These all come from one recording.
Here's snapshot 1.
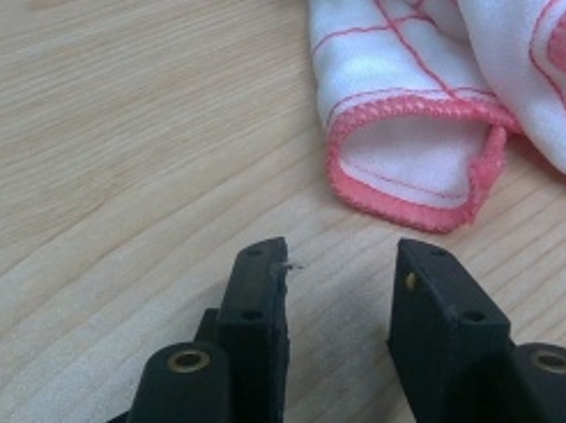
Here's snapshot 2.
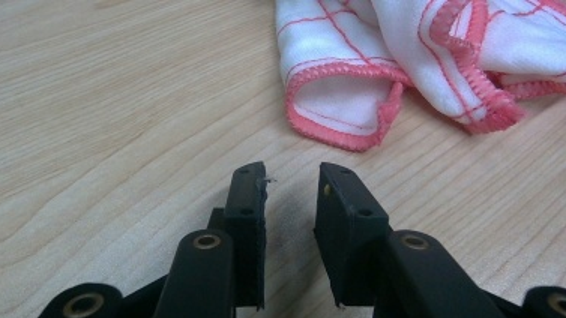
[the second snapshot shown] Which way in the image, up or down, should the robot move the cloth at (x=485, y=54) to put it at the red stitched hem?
down
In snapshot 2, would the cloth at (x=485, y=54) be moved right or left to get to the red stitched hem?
left
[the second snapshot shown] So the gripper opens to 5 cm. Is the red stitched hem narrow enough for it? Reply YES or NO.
YES
